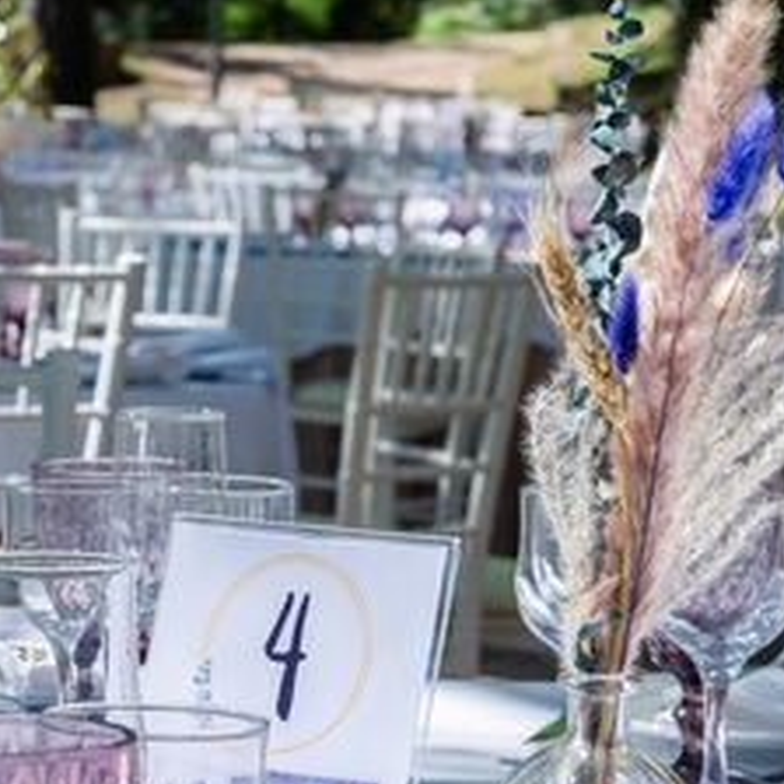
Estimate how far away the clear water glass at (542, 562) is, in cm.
211.3
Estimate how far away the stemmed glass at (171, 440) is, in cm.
236.1
